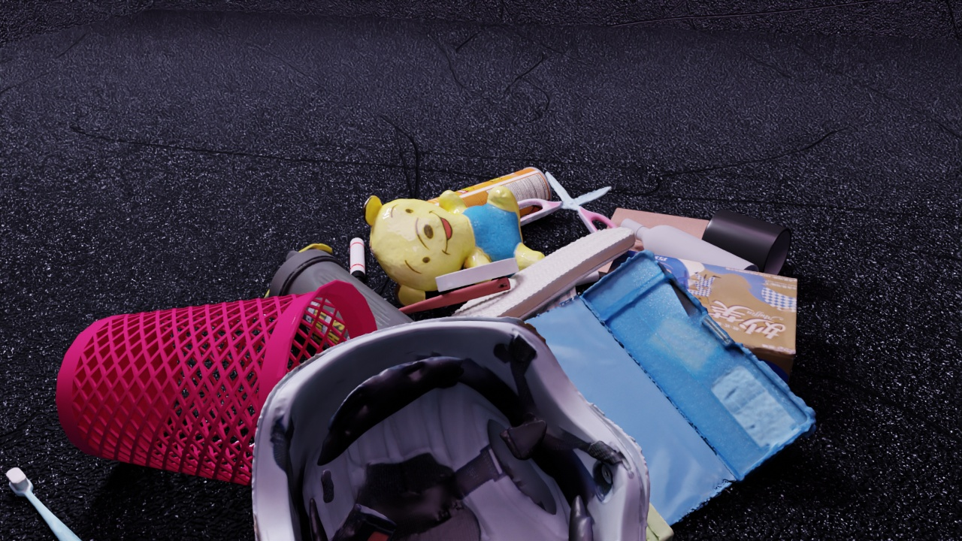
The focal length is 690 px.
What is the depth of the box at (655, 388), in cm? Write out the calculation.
Edges: (607, 274), (743, 478)
Real span ≈ 22.7 cm
Span in the image = sqrt((743 - 607)^2 + (478 - 274)^2) = 245 px
Depth = focal length * real span / span in the image = 690 * 22.7 / 245 = 63.9 cm
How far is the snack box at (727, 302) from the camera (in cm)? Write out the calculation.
Edges: (654, 256), (792, 365)
Real span ≈ 19.3 cm
Span in the image = sqrt((792 - 654)^2 + (365 - 256)^2) = 176 px
Depth = focal length * real span / span in the image = 690 * 19.3 / 176 = 75.7 cm
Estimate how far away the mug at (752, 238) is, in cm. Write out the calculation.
Edges: (708, 224), (787, 255)
Real span ≈ 11.2 cm
Span in the image = sqrt((787 - 708)^2 + (255 - 224)^2) = 85 px
Depth = focal length * real span / span in the image = 690 * 11.2 / 85 = 90.9 cm
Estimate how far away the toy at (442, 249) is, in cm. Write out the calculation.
Edges: (371, 253), (518, 206)
Real span ≈ 19.6 cm
Span in the image = sqrt((518 - 371)^2 + (253 - 206)^2) = 154 px
Depth = focal length * real span / span in the image = 690 * 19.6 / 154 = 87.8 cm
